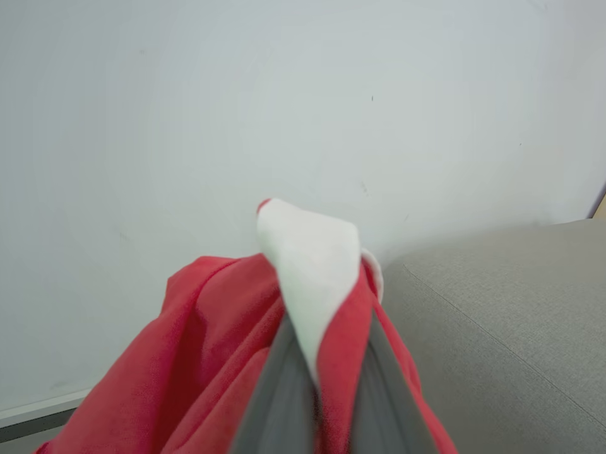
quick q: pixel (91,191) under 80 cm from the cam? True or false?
true
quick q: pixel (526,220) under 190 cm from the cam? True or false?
true
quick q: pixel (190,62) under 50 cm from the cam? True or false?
true
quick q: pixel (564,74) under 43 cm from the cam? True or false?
false
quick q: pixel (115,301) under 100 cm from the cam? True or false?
true
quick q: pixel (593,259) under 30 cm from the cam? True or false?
false
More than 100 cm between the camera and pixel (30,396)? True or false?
false
